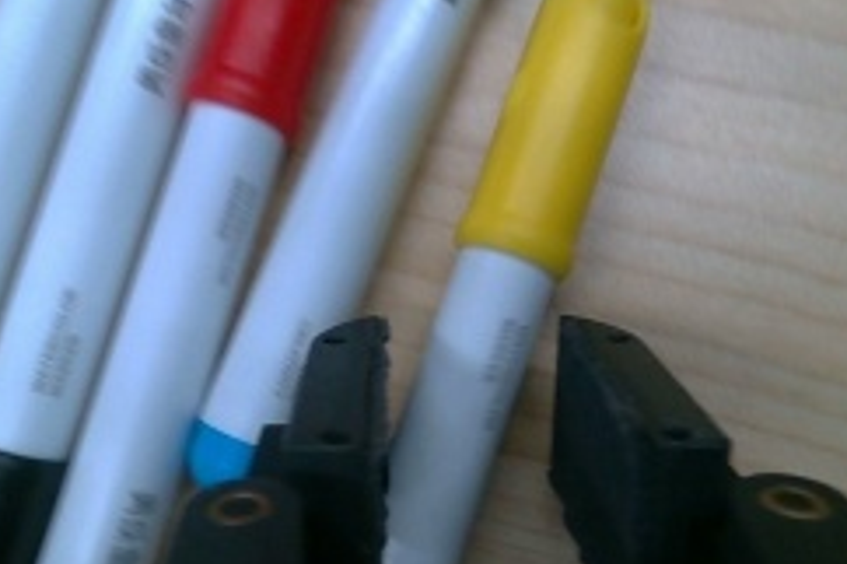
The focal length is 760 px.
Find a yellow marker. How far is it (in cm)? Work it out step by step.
Location: (579, 64)
Opposite edges: (432, 339), (522, 370)
Size in the image = sqrt((522 - 432)^2 + (370 - 339)^2) = 95 px
True size: about 1.3 cm
Distance = focal length * true size / size in the image = 760 * 1.3 / 95 = 10.4 cm
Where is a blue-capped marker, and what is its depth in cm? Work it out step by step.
Location: (309, 285)
Opposite edges: (301, 168), (395, 208)
Size in the image = sqrt((395 - 301)^2 + (208 - 168)^2) = 102 px
True size: about 1.5 cm
Distance = focal length * true size / size in the image = 760 * 1.5 / 102 = 11.2 cm
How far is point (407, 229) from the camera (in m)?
0.119
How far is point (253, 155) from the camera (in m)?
0.108
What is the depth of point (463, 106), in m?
0.121
